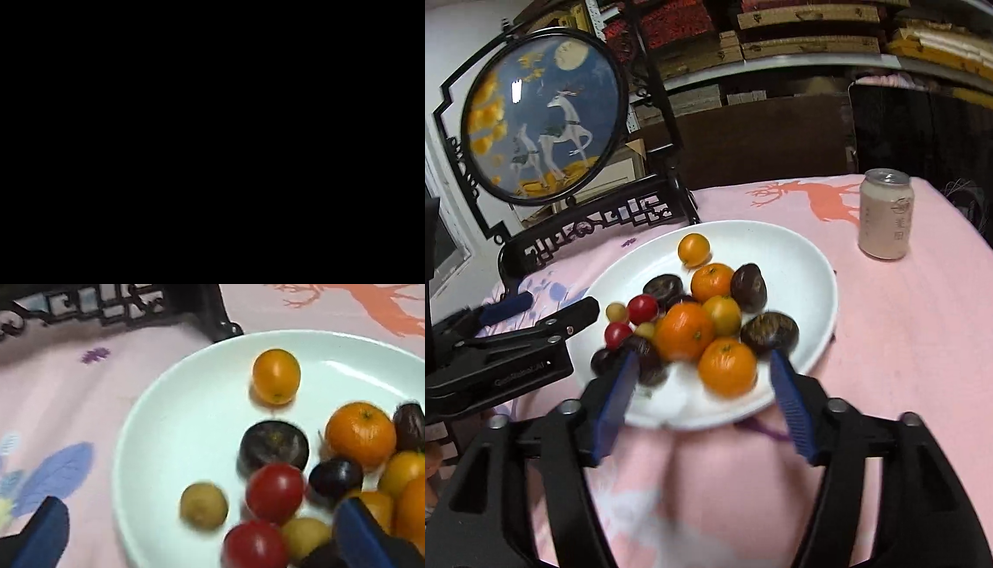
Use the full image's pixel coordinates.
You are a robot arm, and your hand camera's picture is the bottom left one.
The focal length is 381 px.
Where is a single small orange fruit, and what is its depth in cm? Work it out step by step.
Pixel: (276, 376)
Opposite edges: (250, 375), (299, 382)
Size in the image = √((299 − 250)² + (382 − 375)²) = 49 px
Actual size ≈ 3.5 cm
Distance = focal length × actual size / size in the image = 381 × 3.5 / 49 = 27.2 cm
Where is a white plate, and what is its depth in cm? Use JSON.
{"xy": [176, 387], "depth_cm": 25.5}
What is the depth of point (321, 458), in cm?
23.3
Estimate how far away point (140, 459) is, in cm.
21.0
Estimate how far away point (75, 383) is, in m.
0.303
